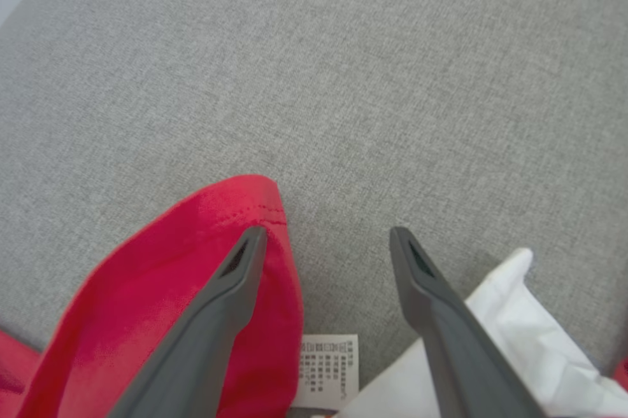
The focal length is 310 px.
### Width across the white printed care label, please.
The estimated width of the white printed care label is 21 millimeters.

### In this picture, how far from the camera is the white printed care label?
The camera is separated from the white printed care label by 110 millimeters.

